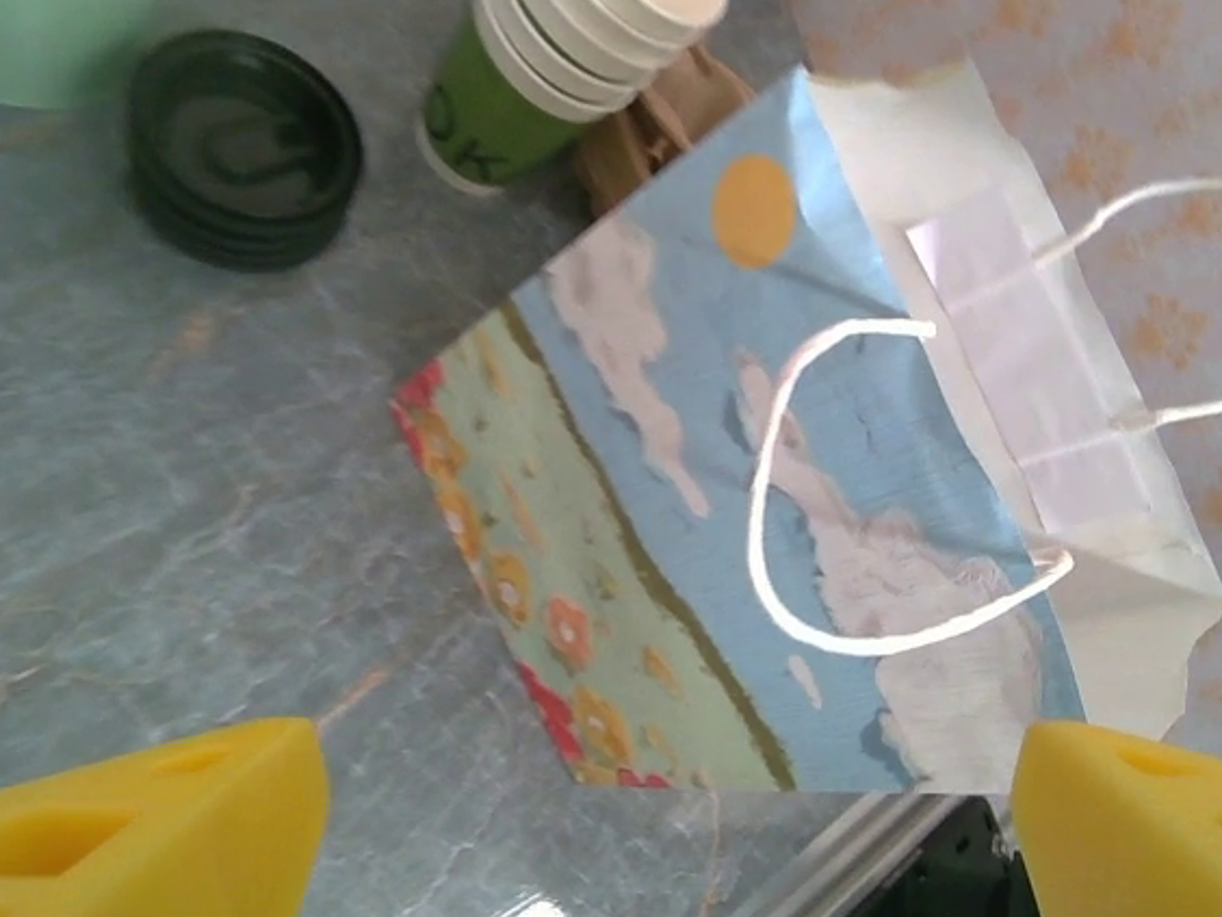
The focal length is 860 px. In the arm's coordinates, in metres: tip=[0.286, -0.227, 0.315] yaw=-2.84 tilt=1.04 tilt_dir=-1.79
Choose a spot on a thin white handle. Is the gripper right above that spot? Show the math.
Thin white handle: pixel (1054, 564)
Where the gripper would land: (149, 780)
Offset right in the image: about 0.145 m
Offset up in the image: about 0.048 m
Image right, in the arm's axes = (cos(yaw), sin(yaw)) = (cos(-2.84), sin(-2.84)) = (-0.955, -0.297)
Image up, in the arm's axes = (-sin(yaw), cos(yaw)) = (0.297, -0.955)
Move = offset right * image right + offset up * image up = 0.145 * (-0.955, -0.297) + 0.048 * (0.297, -0.955) = (-0.124, -0.089) m
Target = tip + move = (0.286, -0.227) + (-0.124, -0.089) = (0.162, -0.316) m
Length of the move = sqrt((-0.124)^2 + (-0.089)^2) = 0.153 m
Lined up (within 0.02 m)? 0.153 >= 0.02, so no
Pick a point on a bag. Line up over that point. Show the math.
Bag: pixel (722, 553)
Where the gripper would land: (149, 780)
Offset right in the image: about 0.130 m
Offset up in the image: about 0.071 m
Image right, in the arm's axes = (cos(yaw), sin(yaw)) = (cos(-2.84), sin(-2.84)) = (-0.955, -0.297)
Image up, in the arm's axes = (-sin(yaw), cos(yaw)) = (0.297, -0.955)
Move = offset right * image right + offset up * image up = 0.130 * (-0.955, -0.297) + 0.071 * (0.297, -0.955) = (-0.103, -0.106) m
Target = tip + move = (0.286, -0.227) + (-0.103, -0.106) = (0.183, -0.333) m
Length of the move = sqrt((-0.103)^2 + (-0.106)^2) = 0.148 m
Lined up already (within 0.02 m)? 0.148 >= 0.02, so no
